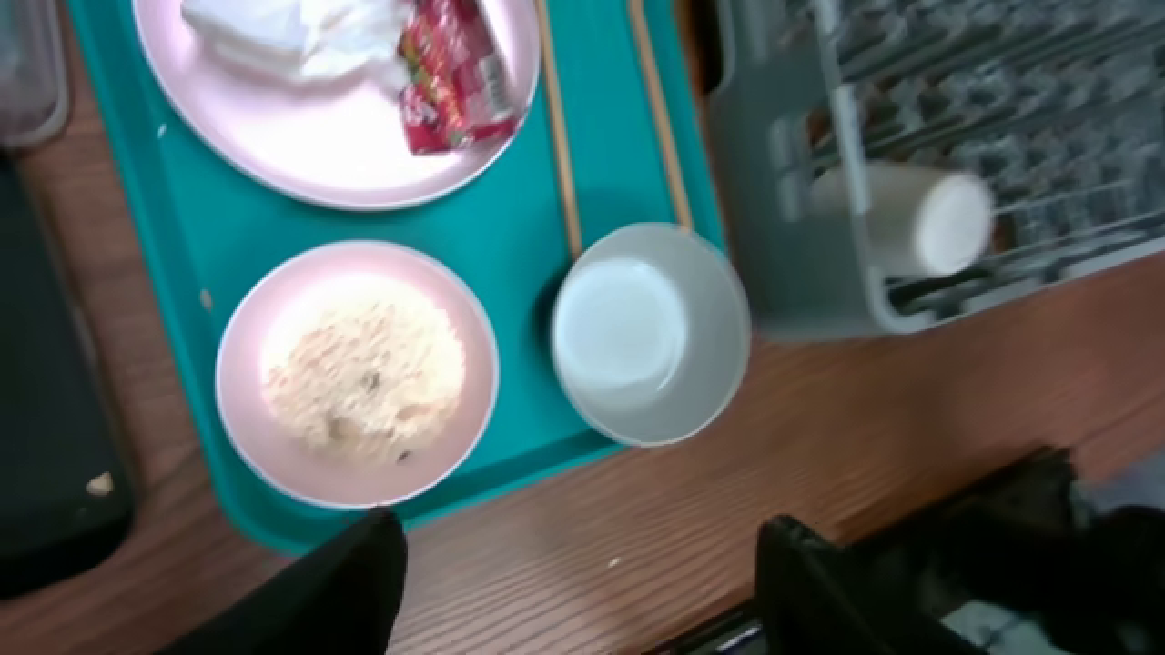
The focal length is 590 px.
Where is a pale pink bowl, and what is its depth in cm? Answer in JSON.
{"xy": [337, 484], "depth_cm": 27.5}
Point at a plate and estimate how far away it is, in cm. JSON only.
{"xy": [314, 139], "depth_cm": 29.8}
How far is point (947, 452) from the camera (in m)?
0.473
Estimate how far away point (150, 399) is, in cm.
27.8
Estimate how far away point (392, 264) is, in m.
0.285
